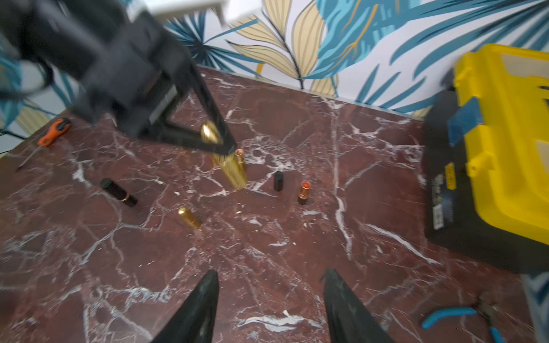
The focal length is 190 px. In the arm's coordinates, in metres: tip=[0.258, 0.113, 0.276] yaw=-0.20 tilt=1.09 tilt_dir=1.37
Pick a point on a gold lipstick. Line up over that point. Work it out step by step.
Gold lipstick: at (233, 172)
Going straight down, the gripper lands at: (269, 306)
Error right in the picture ≈ -0.039 m
Error up in the picture ≈ 0.099 m
Picture right, in the arm's axes = (cos(yaw), sin(yaw)) = (cos(-0.20), sin(-0.20)) = (0.980, -0.199)
Picture up, in the arm's axes = (-sin(yaw), cos(yaw)) = (0.199, 0.980)
Move = error right × picture right + error up × picture up = -0.039 × (0.980, -0.199) + 0.099 × (0.199, 0.980) = (-0.019, 0.105) m
Target = tip + move = (0.258, 0.113) + (-0.019, 0.105) = (0.239, 0.218) m
Length of the move = √((-0.019)² + 0.105²) = 0.107 m
Lined up before the move (within 0.02 m)? 0.107 ≥ 0.02, so no
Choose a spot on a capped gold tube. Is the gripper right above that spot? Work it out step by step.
Capped gold tube: at (190, 218)
Going straight down, the gripper lands at: (269, 306)
Error right in the picture ≈ -0.141 m
Error up in the picture ≈ 0.117 m
Picture right, in the arm's axes = (cos(yaw), sin(yaw)) = (cos(-0.20), sin(-0.20)) = (0.980, -0.199)
Picture up, in the arm's axes = (-sin(yaw), cos(yaw)) = (0.199, 0.980)
Move = error right × picture right + error up × picture up = -0.141 × (0.980, -0.199) + 0.117 × (0.199, 0.980) = (-0.115, 0.143) m
Target = tip + move = (0.258, 0.113) + (-0.115, 0.143) = (0.143, 0.256) m
Length of the move = √((-0.115)² + 0.143²) = 0.184 m
Lined up (within 0.02 m)? 0.184 ≥ 0.02, so no
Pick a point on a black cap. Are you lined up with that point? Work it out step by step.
Black cap: at (278, 181)
Going straight down, the gripper lands at: (269, 306)
Error right in the picture ≈ 0.017 m
Error up in the picture ≈ 0.193 m
Picture right, in the arm's axes = (cos(yaw), sin(yaw)) = (cos(-0.20), sin(-0.20)) = (0.980, -0.199)
Picture up, in the arm's axes = (-sin(yaw), cos(yaw)) = (0.199, 0.980)
Move = error right × picture right + error up × picture up = 0.017 × (0.980, -0.199) + 0.193 × (0.199, 0.980) = (0.055, 0.186) m
Target = tip + move = (0.258, 0.113) + (0.055, 0.186) = (0.313, 0.299) m
Length of the move = √(0.055² + 0.186²) = 0.194 m
Lined up (within 0.02 m)? 0.194 ≥ 0.02, so no
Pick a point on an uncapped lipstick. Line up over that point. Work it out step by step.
Uncapped lipstick: at (304, 191)
Going straight down, the gripper lands at: (269, 306)
Error right in the picture ≈ 0.064 m
Error up in the picture ≈ 0.164 m
Picture right, in the arm's axes = (cos(yaw), sin(yaw)) = (cos(-0.20), sin(-0.20)) = (0.980, -0.199)
Picture up, in the arm's axes = (-sin(yaw), cos(yaw)) = (0.199, 0.980)
Move = error right × picture right + error up × picture up = 0.064 × (0.980, -0.199) + 0.164 × (0.199, 0.980) = (0.095, 0.148) m
Target = tip + move = (0.258, 0.113) + (0.095, 0.148) = (0.353, 0.261) m
Length of the move = √(0.095² + 0.148²) = 0.176 m
Lined up before the move (within 0.02 m)? 0.176 ≥ 0.02, so no
